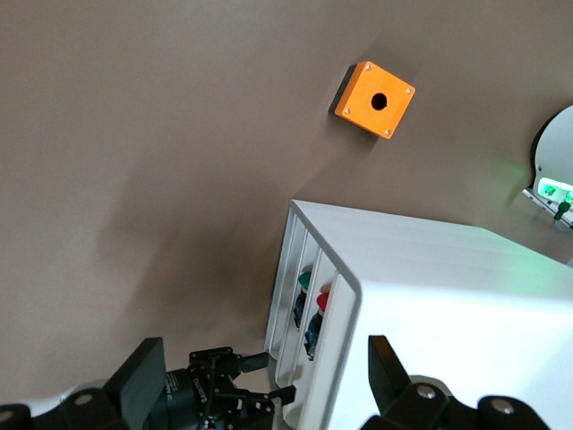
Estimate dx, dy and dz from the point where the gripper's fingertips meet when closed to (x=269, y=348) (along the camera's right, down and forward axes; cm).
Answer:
(-2.2, 16.3, 41.8)

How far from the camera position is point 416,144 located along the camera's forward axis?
21.21 inches

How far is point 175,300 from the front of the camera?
555mm

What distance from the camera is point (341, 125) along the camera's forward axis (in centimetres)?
50.6

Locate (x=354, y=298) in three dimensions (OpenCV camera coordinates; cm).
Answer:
(5.4, 6.8, 28.7)

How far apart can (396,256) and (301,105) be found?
25.7 cm

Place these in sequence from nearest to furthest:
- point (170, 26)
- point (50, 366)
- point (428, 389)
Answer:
point (428, 389), point (170, 26), point (50, 366)

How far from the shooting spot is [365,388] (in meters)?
0.293

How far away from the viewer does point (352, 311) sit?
0.277 metres

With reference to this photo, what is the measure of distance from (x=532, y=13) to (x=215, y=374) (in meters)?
0.648

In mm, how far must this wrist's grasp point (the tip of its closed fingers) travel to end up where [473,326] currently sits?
210

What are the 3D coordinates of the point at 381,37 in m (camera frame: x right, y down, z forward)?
(0.129, -0.248, 0.475)

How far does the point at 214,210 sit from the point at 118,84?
0.679ft

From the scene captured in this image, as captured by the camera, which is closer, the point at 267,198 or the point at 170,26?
the point at 170,26

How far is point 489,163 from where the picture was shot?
1.882ft

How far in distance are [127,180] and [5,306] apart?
0.269 metres

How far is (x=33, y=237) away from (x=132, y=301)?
6.45 inches

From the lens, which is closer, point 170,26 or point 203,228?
point 170,26

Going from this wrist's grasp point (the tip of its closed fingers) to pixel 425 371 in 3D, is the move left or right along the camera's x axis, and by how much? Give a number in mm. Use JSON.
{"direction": "right", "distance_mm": 128}

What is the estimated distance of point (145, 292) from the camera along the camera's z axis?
1.772 feet

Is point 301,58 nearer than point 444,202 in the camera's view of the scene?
Yes

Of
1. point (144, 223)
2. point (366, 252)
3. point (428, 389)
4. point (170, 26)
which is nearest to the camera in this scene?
point (428, 389)

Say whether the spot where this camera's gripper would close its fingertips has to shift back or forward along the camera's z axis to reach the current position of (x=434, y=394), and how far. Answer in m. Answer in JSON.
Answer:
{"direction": "back", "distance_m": 0.062}

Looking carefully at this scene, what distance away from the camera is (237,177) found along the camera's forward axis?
1.657 ft

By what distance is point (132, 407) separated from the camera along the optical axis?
0.389 feet

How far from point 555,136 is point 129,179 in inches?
25.76

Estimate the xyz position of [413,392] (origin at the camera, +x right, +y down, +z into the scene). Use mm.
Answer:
(38, 53, 104)
